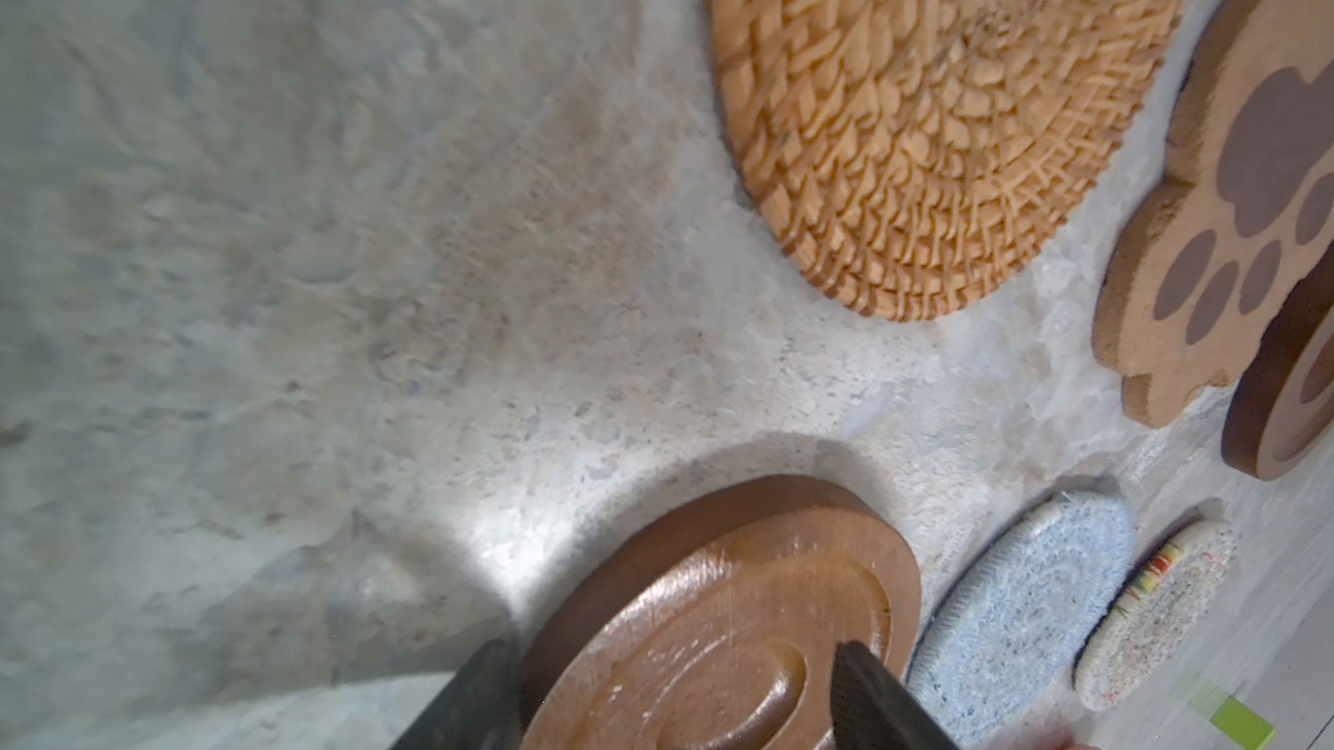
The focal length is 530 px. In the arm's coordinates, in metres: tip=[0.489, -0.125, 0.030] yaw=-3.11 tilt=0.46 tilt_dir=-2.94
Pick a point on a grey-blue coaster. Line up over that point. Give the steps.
Grey-blue coaster: pixel (1015, 620)
Where the gripper would land: (658, 640)
Offset right in the picture ≈ 0.137 m
Offset up in the picture ≈ -0.063 m (as if seen from straight overhead; perspective puts the point's pixel above the landing spot)
Picture right, in the arm's axes = (cos(yaw), sin(yaw)) = (cos(-3.11), sin(-3.11)) = (-1.000, -0.032)
Picture up, in the arm's axes = (-sin(yaw), cos(yaw)) = (0.032, -1.000)
Move = offset right · picture right + offset up · picture up = 0.137 · (-1.000, -0.032) + (-0.063) · (0.032, -1.000) = (-0.139, 0.059) m
Target = tip + move = (0.489, -0.125) + (-0.139, 0.059) = (0.350, -0.066) m
Length of the move = √((-0.139)² + 0.059²) = 0.151 m
Lined up before moving (within 0.02 m)? 0.151 ≥ 0.02, so no
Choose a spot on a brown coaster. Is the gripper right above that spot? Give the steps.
Brown coaster: pixel (675, 669)
Where the gripper would land: (658, 640)
Offset right in the picture ≈ 0.004 m
Offset up in the picture ≈ -0.011 m
Picture right, in the arm's axes = (cos(yaw), sin(yaw)) = (cos(-3.11), sin(-3.11)) = (-1.000, -0.032)
Picture up, in the arm's axes = (-sin(yaw), cos(yaw)) = (0.032, -1.000)
Move = offset right · picture right + offset up · picture up = 0.004 · (-1.000, -0.032) + (-0.011) · (0.032, -1.000) = (-0.004, 0.011) m
Target = tip + move = (0.489, -0.125) + (-0.004, 0.011) = (0.485, -0.114) m
Length of the move = √((-0.004)² + 0.011²) = 0.012 m
Lined up (within 0.02 m)? 0.012 < 0.02, so yes
